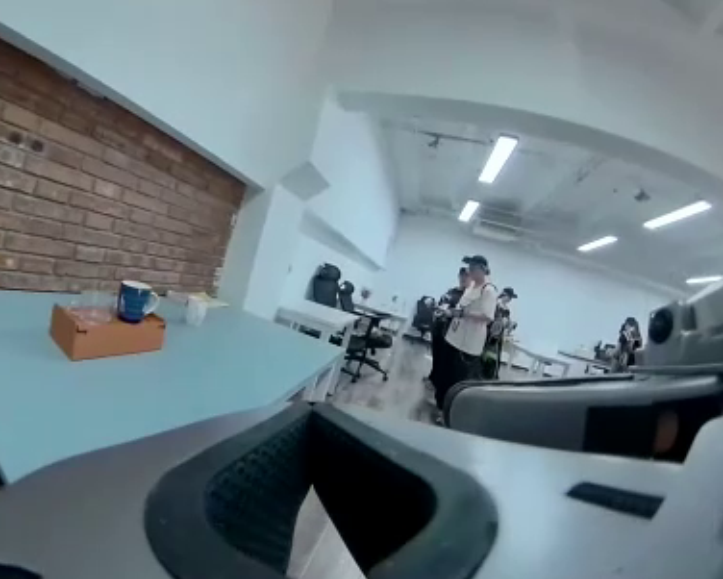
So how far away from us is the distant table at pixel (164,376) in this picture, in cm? That's 51.6 cm.
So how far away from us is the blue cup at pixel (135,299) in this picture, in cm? That's 52.9 cm.
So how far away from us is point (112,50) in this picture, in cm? That's 45.8 cm.
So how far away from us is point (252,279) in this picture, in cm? That's 146.6 cm.
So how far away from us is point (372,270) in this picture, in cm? That's 530.3 cm.
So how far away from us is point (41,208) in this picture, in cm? That's 50.8 cm.
